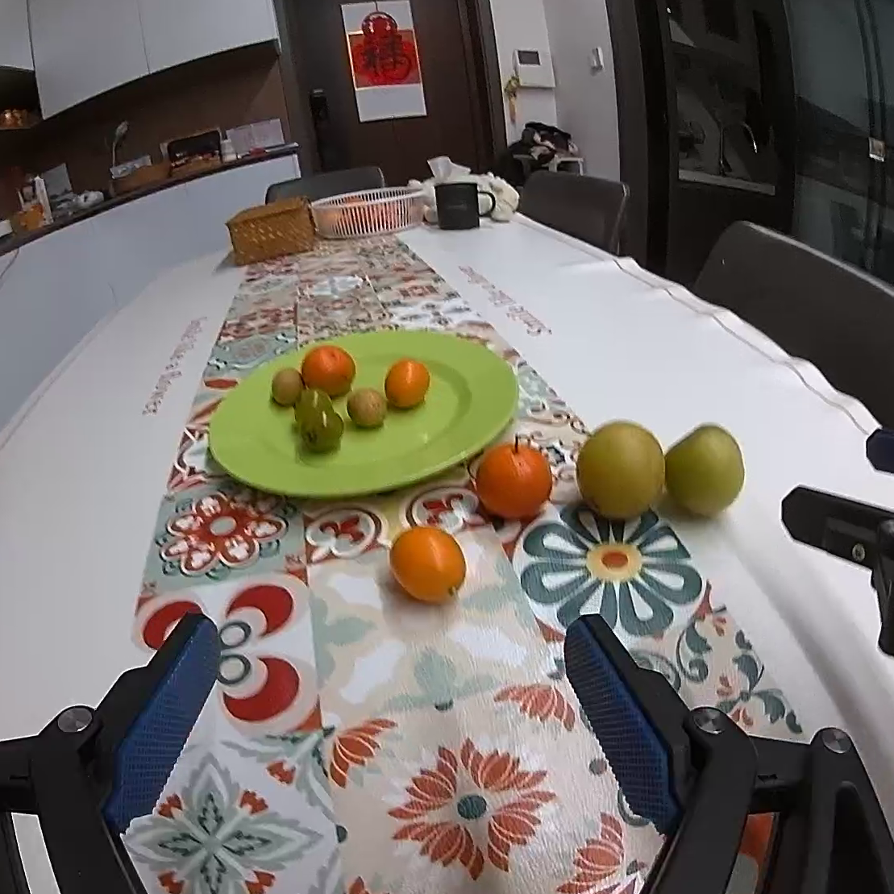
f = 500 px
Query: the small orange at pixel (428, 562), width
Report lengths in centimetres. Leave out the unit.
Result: 3.4
